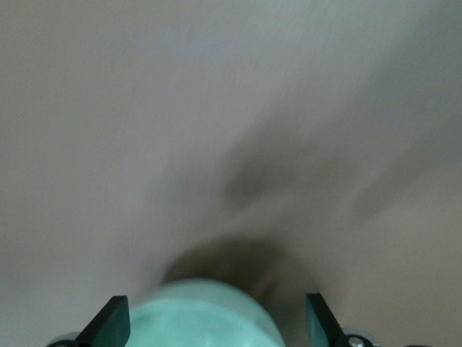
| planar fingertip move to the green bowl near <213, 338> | 1 cm left, 7 cm down |
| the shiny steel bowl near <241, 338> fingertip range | no shiny steel bowl visible |
